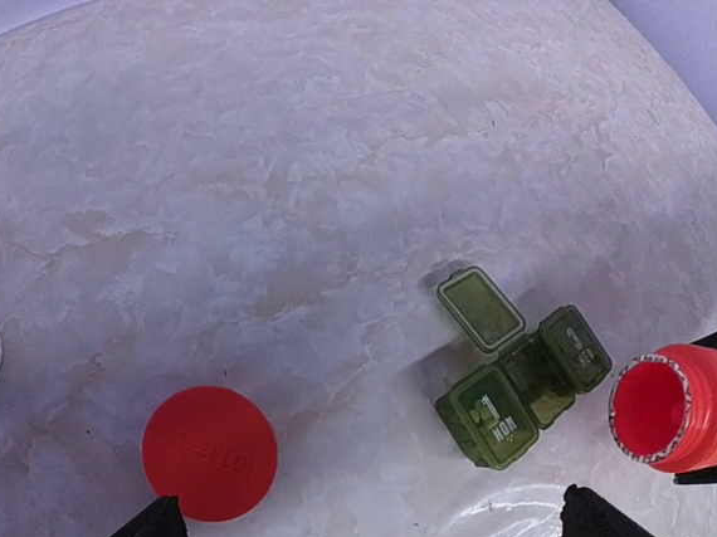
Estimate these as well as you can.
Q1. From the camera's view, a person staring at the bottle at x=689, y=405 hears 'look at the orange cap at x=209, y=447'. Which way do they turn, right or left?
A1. Left.

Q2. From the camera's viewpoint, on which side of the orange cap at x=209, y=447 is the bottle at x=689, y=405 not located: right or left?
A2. Left.

